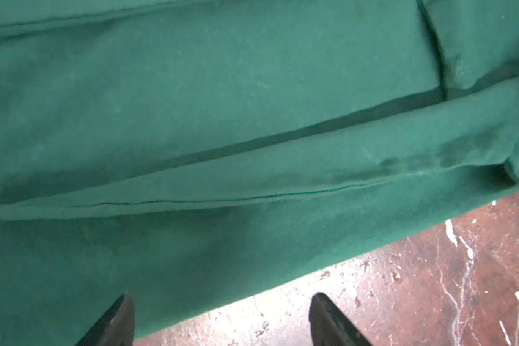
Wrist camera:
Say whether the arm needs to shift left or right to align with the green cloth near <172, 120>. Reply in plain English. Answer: In the photo, the green cloth near <172, 120> is found to the left of the gripper.
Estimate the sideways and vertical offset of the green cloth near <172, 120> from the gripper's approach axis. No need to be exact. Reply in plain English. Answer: To line the gripper up with the green cloth near <172, 120> in its own frame, it should move 0.03 m to the left and 0.04 m up.
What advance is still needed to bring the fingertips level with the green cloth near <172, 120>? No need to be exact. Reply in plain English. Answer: Along the gripper's pointing direction, the green cloth near <172, 120> lies ahead of the fingertips by 0.07 m.
